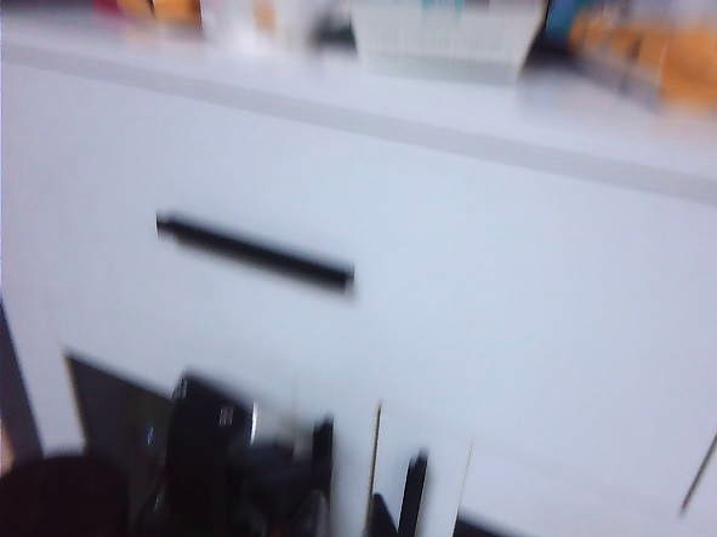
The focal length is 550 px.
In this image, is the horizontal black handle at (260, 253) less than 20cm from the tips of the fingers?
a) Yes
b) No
b)

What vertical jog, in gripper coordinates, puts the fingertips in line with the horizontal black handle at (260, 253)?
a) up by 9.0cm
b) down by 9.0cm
b)

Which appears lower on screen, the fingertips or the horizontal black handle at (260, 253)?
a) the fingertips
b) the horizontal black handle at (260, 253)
a)

